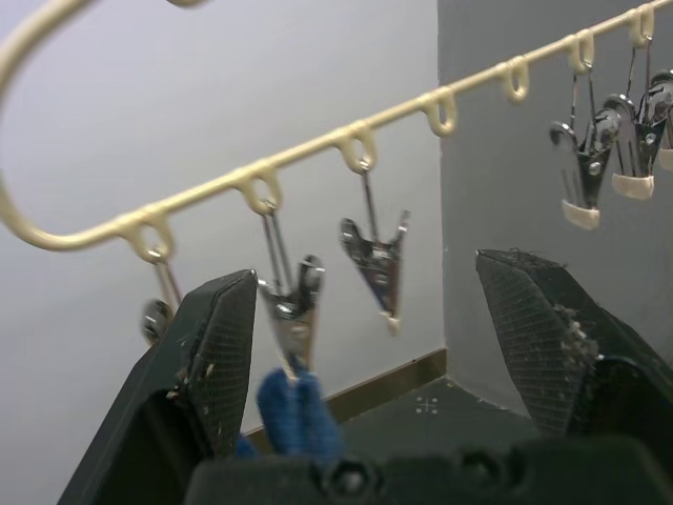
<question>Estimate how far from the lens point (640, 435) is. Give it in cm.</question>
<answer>6.1</answer>
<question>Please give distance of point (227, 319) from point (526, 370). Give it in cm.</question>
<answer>6.1</answer>
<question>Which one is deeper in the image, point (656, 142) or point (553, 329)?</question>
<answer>point (656, 142)</answer>
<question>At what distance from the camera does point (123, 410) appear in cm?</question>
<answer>6.2</answer>
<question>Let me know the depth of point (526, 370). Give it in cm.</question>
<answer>8.3</answer>
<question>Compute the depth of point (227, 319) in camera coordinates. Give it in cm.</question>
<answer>8.2</answer>
